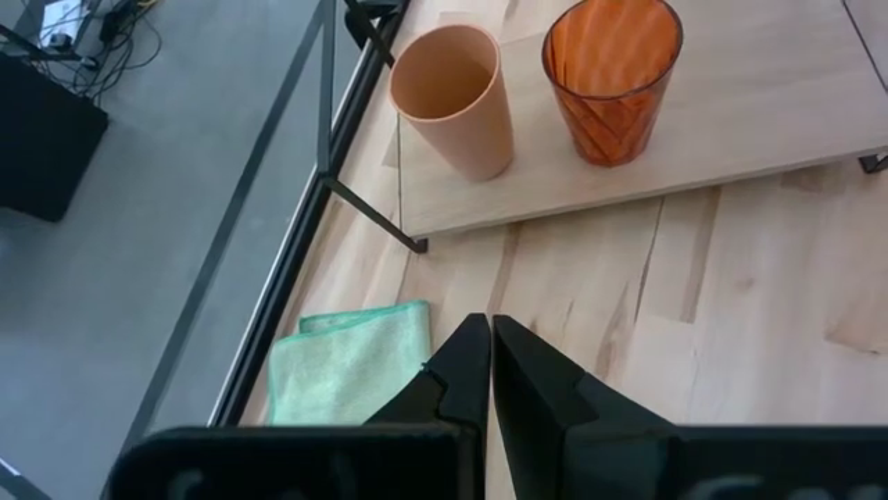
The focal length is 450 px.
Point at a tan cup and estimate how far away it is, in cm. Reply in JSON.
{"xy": [448, 85], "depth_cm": 37.3}
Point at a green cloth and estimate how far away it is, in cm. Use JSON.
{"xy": [347, 363], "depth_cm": 45.3}
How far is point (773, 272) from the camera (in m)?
0.363
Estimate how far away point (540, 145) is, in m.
0.417
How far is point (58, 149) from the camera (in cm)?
213.3
